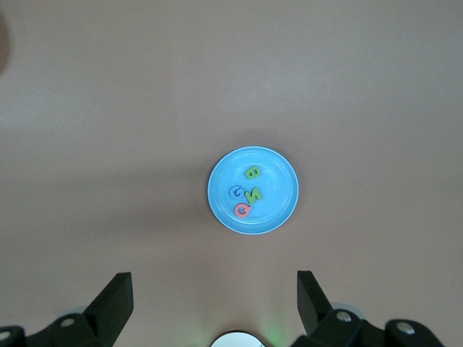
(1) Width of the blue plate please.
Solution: 0.196 meters
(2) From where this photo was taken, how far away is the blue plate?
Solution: 0.623 meters
